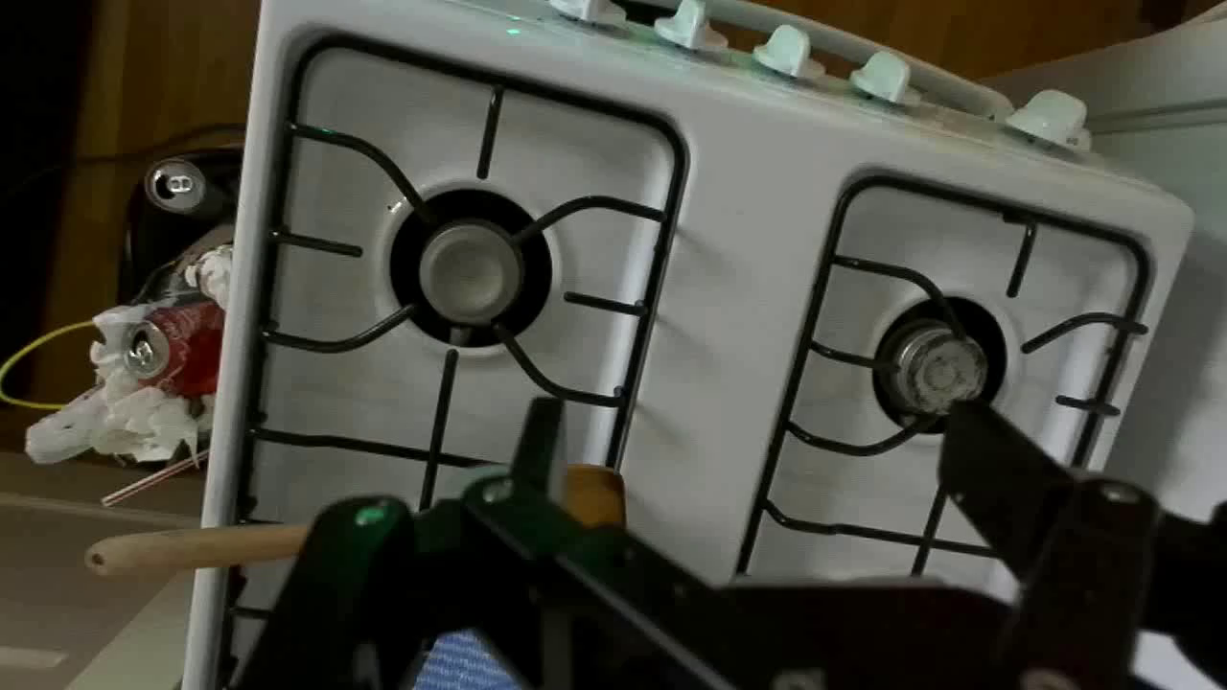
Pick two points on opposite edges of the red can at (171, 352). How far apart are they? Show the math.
Actual span ≈ 8.3 cm
Edges: (167, 393), (176, 305)
Apparent span = √((176 - 167)² + (393 - 305)²) = 88 px
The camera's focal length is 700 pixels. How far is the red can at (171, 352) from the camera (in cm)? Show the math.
Depth = focal length · actual span / apparent span = 700 · 8.3 / 88 = 66.0 cm
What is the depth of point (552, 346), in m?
0.466
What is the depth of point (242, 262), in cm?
41.1
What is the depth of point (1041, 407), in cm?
51.2
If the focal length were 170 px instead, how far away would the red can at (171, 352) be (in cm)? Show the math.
Depth = focal length · actual span / apparent span = 170 · 8.3 / 88 = 16.0 cm
